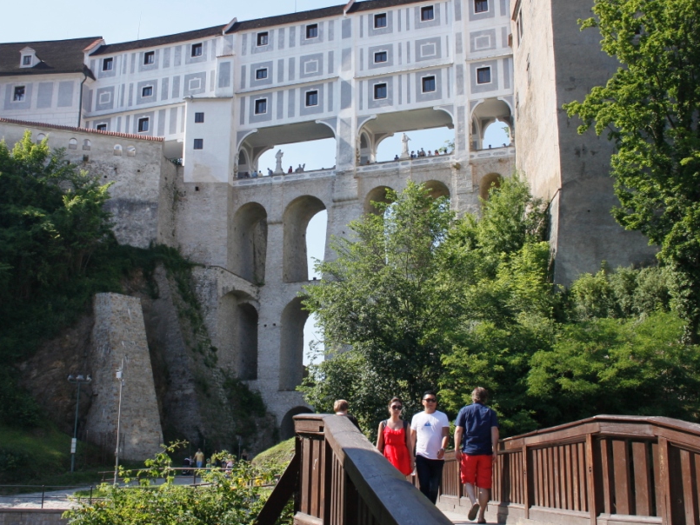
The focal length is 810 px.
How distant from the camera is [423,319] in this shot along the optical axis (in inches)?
865

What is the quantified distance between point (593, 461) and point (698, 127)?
54.1 ft

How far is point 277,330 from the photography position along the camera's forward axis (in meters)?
43.8

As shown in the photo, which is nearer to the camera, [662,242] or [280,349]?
[662,242]

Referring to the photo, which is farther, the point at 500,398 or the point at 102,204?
the point at 102,204

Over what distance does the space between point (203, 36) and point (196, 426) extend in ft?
80.2

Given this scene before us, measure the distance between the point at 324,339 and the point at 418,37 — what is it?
88.2ft

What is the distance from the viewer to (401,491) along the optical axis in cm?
331

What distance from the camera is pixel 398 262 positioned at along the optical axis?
24448mm

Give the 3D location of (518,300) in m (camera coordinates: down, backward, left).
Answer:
(1.04, -22.58, -4.65)

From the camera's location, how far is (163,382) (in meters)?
38.7

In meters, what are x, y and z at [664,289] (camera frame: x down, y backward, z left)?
(0.67, -21.03, -8.03)

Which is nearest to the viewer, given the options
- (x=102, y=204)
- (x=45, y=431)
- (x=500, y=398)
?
(x=500, y=398)

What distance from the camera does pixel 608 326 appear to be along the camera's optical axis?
18.7 m

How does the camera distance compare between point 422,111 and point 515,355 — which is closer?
point 515,355

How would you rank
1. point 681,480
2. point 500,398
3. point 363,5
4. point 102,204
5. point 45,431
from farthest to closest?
1. point 363,5
2. point 102,204
3. point 45,431
4. point 500,398
5. point 681,480

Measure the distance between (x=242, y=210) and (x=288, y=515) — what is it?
3867 centimetres

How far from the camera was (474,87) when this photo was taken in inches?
1697

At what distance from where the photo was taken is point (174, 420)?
125 feet

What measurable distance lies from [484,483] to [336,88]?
39.4m

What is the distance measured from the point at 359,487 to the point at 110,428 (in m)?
30.5

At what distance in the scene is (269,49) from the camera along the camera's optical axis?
48.1m

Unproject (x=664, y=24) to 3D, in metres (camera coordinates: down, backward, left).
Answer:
(-5.99, -20.67, -7.92)
